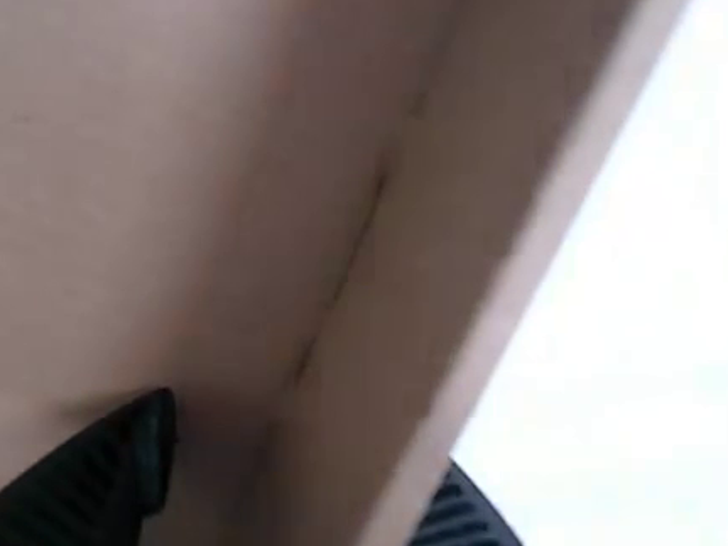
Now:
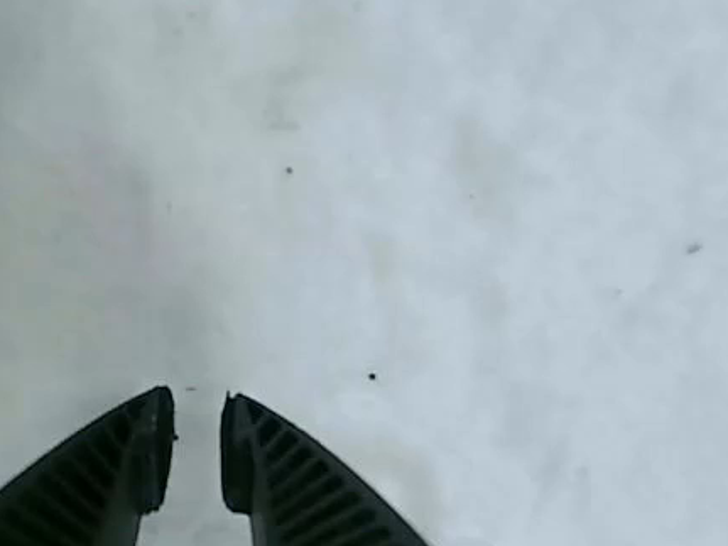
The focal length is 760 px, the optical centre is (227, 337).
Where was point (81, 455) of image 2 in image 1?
on the gripper
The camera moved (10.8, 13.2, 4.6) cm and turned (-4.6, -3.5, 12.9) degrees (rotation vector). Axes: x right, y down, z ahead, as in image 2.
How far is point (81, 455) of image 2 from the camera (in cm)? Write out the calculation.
Same point in image 1: it moves with the camera, so can't triangulate
Estimated depth ≈ 11.5 cm
